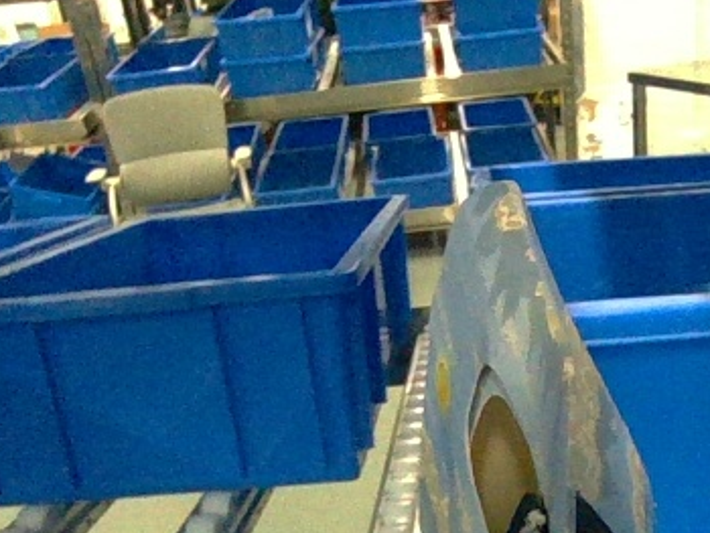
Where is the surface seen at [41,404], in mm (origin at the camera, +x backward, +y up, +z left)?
(-659, -108, 239)

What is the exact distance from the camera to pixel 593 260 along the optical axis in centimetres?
64.7

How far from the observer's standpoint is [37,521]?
2.194ft

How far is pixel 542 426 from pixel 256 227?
958 millimetres

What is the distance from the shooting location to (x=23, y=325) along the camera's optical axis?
0.643 meters

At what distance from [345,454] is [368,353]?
0.380 ft

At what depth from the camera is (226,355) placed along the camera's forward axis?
0.628 metres

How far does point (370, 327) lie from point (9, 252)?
47.6 centimetres

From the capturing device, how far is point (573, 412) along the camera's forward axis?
10.1cm

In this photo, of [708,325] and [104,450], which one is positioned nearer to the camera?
[708,325]

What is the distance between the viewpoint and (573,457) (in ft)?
0.305

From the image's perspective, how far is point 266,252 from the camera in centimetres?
104.7

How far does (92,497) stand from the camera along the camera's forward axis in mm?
680

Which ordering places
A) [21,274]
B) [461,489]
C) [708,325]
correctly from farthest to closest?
[21,274]
[708,325]
[461,489]

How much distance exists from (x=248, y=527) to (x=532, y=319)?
0.596 m

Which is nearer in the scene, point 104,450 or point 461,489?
point 461,489

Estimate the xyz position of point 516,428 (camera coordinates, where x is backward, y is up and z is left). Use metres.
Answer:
(-0.122, -0.025, -0.025)

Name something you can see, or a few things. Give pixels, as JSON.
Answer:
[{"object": "pale chair", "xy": [175, 140]}]
